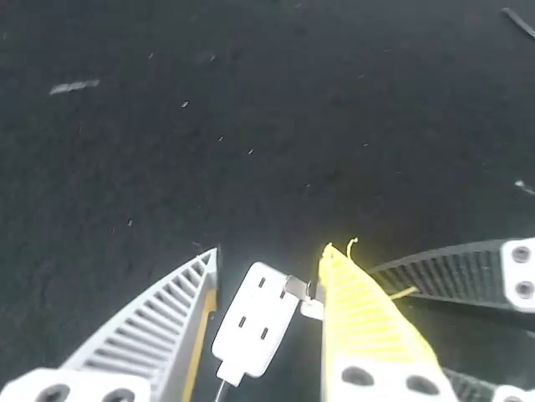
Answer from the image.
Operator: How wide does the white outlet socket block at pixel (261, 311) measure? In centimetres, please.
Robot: Probably around 2.9cm.
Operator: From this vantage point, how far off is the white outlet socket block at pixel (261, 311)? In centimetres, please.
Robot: Somewhere near 18.5cm.
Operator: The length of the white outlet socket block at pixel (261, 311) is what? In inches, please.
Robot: Estimated 2.2in.
